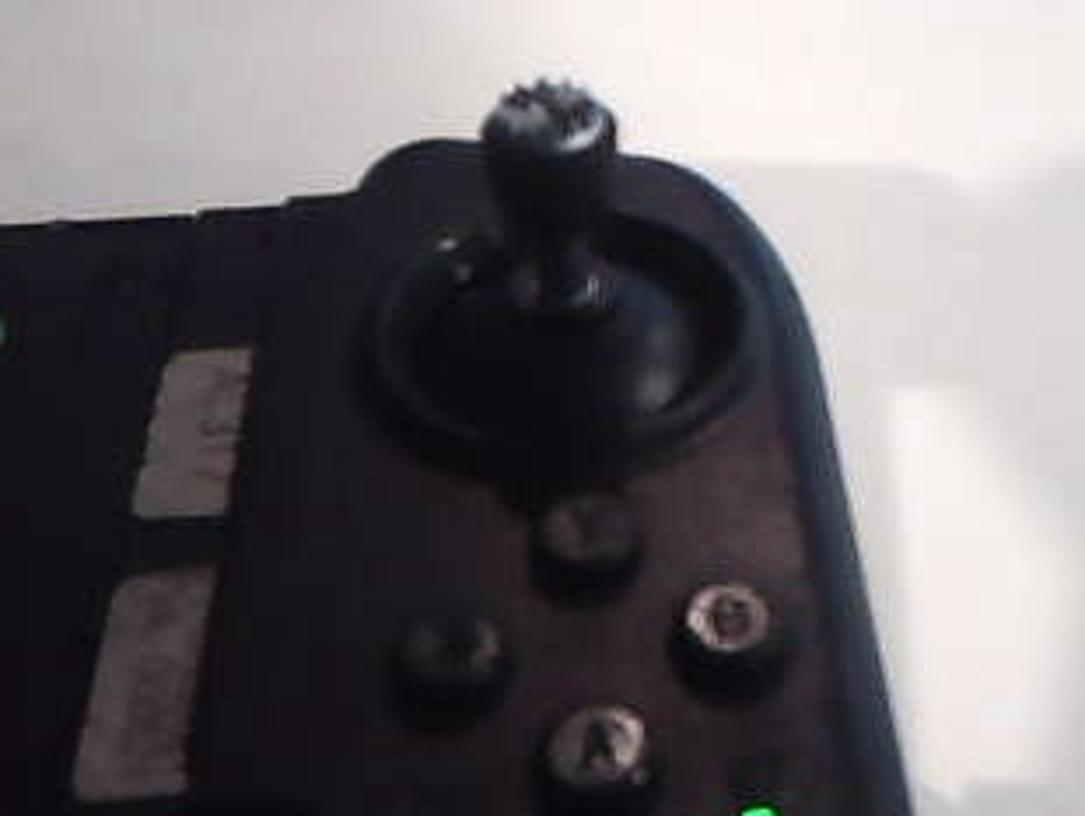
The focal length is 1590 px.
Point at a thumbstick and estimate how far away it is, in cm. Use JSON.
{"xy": [551, 138], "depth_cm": 10.6}
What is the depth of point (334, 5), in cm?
21.1
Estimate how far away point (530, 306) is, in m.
0.115
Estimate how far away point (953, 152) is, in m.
0.201
